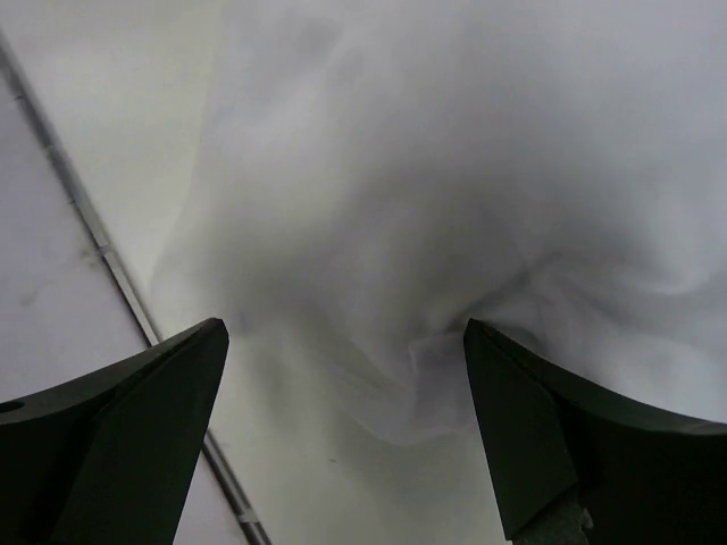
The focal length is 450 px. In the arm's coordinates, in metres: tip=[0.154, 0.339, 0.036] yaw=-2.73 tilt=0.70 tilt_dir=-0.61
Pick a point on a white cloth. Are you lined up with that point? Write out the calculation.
White cloth: at (423, 165)
Where the gripper would land, going straight down: (369, 308)
Offset right in the picture ≈ 0.020 m
Offset up in the picture ≈ 0.053 m
Picture right, in the arm's axes = (cos(yaw), sin(yaw)) = (cos(-2.73), sin(-2.73)) = (-0.916, -0.400)
Picture up, in the arm's axes = (-sin(yaw), cos(yaw)) = (0.400, -0.916)
Move = offset right · picture right + offset up · picture up = 0.020 · (-0.916, -0.400) + 0.053 · (0.400, -0.916) = (0.003, -0.057) m
Goal = tip + move = (0.154, 0.339) + (0.003, -0.057) = (0.157, 0.282) m
Distance to move = √(0.003² + (-0.057)²) = 0.057 m
Lined up (within 0.02 m)? 0.057 ≥ 0.02, so no
